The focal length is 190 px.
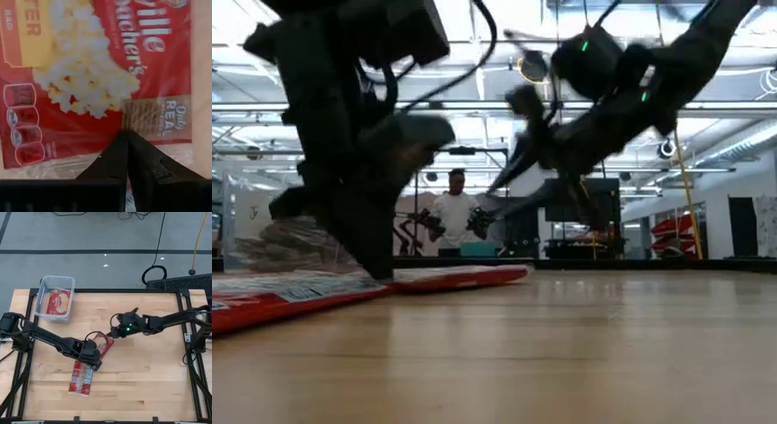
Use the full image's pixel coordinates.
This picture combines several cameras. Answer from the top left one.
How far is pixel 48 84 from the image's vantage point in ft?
0.32

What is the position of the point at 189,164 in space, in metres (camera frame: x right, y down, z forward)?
(0.053, 0.037, 0.120)

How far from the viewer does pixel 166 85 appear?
4.26 inches

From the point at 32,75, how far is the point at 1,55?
0.055ft

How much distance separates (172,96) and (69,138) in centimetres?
6.3

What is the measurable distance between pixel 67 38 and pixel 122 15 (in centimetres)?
3.1

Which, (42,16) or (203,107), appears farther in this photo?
(203,107)

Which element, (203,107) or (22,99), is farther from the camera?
(203,107)

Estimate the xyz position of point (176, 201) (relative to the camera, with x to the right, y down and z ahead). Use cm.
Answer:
(1.7, 2.2, 4.4)

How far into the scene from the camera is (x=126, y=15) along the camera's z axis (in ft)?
0.33

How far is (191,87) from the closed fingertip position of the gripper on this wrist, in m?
0.05

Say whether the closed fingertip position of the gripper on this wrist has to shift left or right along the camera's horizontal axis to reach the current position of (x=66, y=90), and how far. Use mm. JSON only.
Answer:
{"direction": "left", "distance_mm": 32}

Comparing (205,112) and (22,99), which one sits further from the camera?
(205,112)

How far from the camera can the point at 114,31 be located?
0.10m

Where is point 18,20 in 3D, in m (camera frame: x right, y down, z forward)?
(-0.042, -0.041, 0.092)

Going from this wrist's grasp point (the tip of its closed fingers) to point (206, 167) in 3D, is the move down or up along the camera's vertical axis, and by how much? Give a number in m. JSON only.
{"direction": "down", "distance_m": 0.020}

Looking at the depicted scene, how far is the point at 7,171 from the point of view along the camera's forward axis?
0.10 m

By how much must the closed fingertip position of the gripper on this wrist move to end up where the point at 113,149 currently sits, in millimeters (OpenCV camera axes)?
(-8, -2, -30)

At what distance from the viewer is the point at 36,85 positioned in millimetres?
96

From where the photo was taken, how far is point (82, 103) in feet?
0.33

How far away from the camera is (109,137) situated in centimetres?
10.6

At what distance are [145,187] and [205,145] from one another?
7.5 centimetres

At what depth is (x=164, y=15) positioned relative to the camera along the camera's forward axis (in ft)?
0.34
